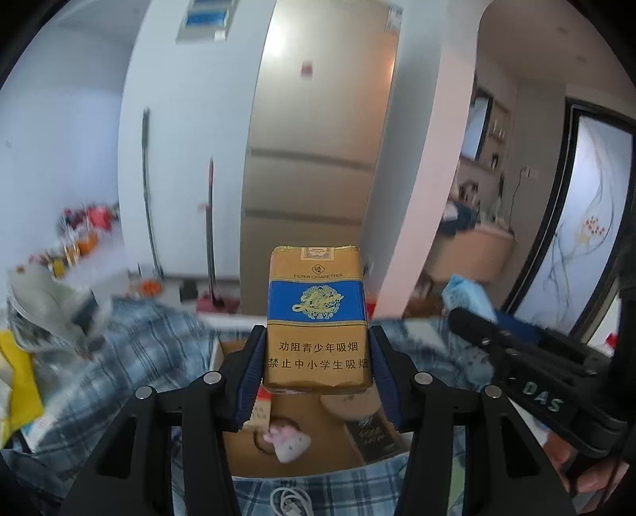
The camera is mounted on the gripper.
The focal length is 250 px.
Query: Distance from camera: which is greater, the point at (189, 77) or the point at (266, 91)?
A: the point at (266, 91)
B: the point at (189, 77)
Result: B
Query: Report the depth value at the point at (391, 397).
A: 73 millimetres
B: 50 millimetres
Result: A
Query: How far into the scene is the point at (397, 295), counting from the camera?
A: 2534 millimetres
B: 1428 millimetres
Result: B
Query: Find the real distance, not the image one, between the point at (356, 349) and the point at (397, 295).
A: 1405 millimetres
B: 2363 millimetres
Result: A
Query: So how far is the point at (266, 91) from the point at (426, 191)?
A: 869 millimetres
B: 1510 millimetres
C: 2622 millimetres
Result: A
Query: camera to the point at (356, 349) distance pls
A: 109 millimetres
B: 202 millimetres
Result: A
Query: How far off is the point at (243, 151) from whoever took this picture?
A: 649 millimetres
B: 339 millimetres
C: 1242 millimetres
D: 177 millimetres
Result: C
